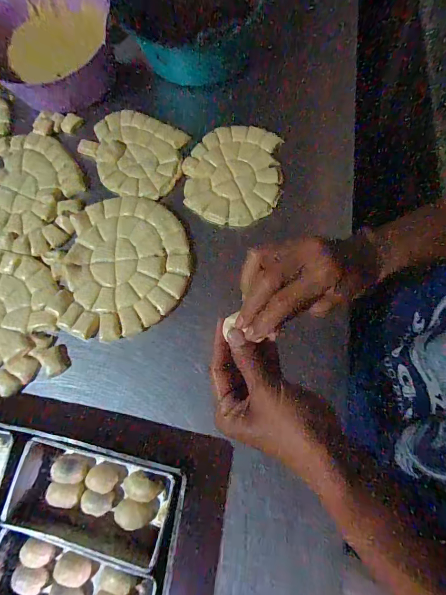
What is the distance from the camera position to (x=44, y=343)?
552mm

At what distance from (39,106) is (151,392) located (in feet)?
1.959

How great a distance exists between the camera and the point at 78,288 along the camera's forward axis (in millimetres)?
572

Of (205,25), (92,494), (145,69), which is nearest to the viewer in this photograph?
(92,494)

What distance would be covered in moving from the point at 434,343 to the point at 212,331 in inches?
11.89

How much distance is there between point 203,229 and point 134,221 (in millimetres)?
121

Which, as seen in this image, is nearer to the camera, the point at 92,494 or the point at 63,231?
the point at 92,494

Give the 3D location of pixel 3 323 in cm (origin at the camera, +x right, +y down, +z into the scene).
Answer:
(-34.4, 3.6, 56.6)

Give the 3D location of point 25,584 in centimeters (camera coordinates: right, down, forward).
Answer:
(-23.4, 33.6, 46.2)

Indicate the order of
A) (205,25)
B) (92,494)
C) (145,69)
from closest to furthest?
(92,494)
(205,25)
(145,69)

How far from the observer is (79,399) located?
0.538m

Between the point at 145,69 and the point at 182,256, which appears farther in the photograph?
the point at 145,69

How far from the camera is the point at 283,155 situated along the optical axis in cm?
60.9

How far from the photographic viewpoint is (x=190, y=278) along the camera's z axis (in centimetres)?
56.4

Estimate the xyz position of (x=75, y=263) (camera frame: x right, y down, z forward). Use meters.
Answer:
(-0.245, -0.061, 0.585)

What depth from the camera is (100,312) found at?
1.839 feet

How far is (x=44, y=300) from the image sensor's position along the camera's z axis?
0.568 m

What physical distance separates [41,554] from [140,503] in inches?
5.00

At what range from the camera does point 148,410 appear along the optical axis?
52.3cm

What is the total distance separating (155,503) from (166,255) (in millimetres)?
347

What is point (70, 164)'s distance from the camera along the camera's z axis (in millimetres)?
646

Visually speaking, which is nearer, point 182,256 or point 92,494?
point 92,494

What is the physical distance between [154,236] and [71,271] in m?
0.146
